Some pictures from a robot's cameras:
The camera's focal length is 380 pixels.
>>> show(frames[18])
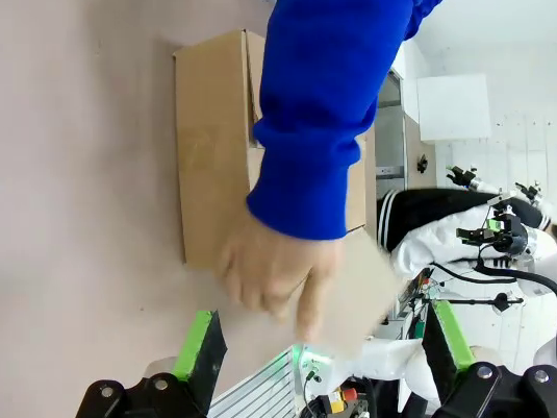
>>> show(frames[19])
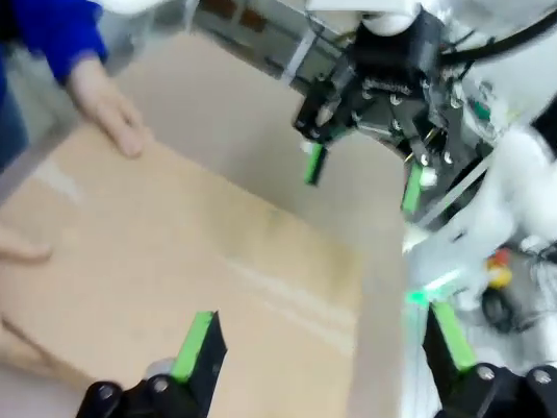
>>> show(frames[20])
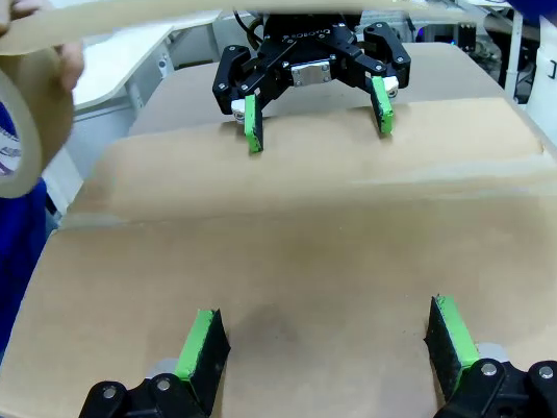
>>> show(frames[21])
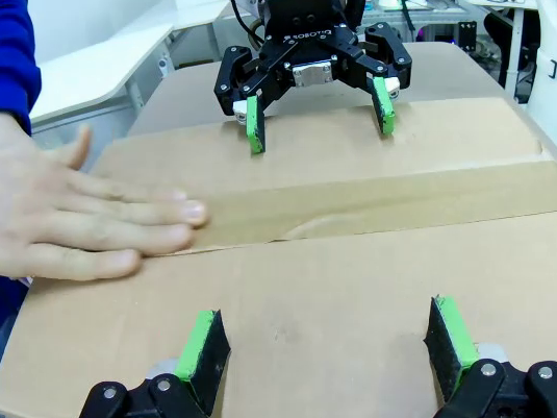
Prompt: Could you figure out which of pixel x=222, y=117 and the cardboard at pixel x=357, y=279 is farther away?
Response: Pixel x=222, y=117.

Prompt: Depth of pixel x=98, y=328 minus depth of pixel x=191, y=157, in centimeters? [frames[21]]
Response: -11.2 cm.

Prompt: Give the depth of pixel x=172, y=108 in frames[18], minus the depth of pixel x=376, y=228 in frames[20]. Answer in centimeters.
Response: 21.8 cm.

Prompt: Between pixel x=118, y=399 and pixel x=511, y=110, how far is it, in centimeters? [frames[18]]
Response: 307.0 cm.

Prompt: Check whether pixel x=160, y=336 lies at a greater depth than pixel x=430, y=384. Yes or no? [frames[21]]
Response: Yes.

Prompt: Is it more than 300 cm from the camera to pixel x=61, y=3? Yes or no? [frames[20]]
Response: No.

